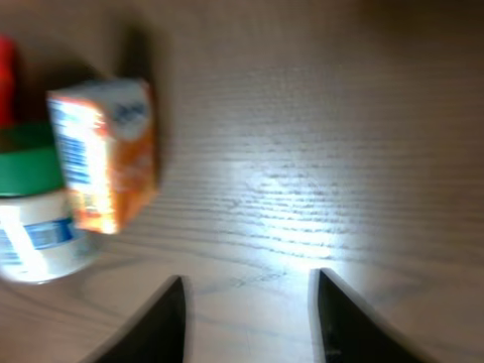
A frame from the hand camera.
Measured against the claw, the box located at 105,151 lies left.
Counting only the direction the gripper points, the box located at 105,151 is ahead of the jaw tips by 3.1 inches.
For the fingers to point right at the box located at 105,151, the wrist-cam view says move up.
